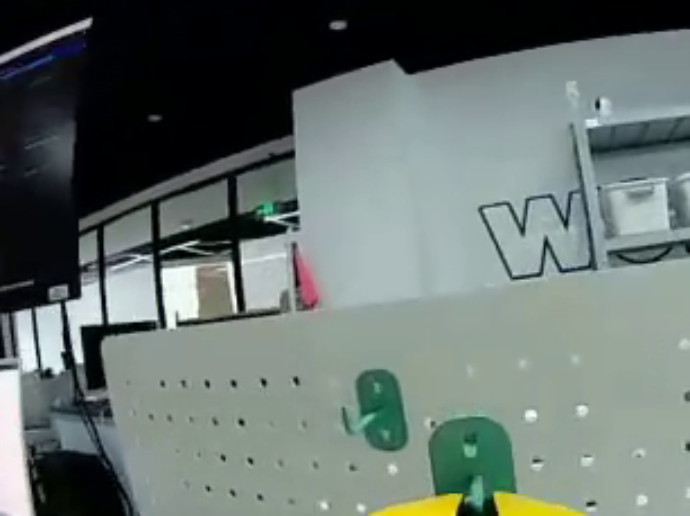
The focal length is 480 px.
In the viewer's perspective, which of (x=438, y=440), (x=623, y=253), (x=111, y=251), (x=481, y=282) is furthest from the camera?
(x=111, y=251)

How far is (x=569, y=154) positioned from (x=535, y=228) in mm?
489

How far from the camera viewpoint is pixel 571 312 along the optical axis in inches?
7.76

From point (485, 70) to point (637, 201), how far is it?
1412 mm

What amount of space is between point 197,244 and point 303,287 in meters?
2.023

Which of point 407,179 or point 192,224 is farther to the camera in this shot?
point 192,224

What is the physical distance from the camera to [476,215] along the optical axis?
2.720m

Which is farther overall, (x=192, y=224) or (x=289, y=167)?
(x=192, y=224)

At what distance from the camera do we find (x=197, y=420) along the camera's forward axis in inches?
12.32

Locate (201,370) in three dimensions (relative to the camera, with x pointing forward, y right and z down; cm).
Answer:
(30.9, -10.0, 7.4)

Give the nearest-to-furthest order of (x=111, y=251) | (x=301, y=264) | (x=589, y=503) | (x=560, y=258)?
(x=589, y=503) → (x=560, y=258) → (x=301, y=264) → (x=111, y=251)

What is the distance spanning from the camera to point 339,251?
294.5cm

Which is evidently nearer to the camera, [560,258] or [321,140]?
[560,258]

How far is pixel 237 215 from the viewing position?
13.793 feet

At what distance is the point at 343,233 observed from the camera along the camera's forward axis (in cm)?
294.5

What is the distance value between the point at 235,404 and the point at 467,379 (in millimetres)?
155

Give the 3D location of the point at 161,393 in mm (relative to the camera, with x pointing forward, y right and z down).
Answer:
(333, -143, 98)

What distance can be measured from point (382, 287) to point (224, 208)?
6.878 ft

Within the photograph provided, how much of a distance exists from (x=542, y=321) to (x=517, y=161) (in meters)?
2.662

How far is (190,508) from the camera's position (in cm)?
32.3

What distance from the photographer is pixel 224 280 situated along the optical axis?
4263 mm

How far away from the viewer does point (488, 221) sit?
2.688 m

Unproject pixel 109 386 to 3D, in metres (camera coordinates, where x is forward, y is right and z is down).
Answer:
(0.373, -0.213, 0.106)
